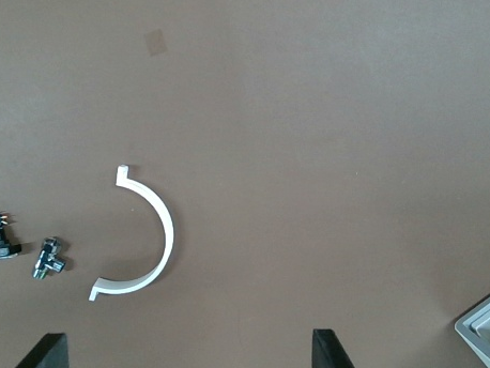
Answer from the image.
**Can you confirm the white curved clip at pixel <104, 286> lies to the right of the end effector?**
No

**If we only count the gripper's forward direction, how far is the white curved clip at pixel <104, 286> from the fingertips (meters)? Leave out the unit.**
0.401

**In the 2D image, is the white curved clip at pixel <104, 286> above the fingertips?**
Yes

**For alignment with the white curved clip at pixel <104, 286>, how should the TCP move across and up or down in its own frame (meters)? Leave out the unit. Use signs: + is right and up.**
(-0.149, -0.115)

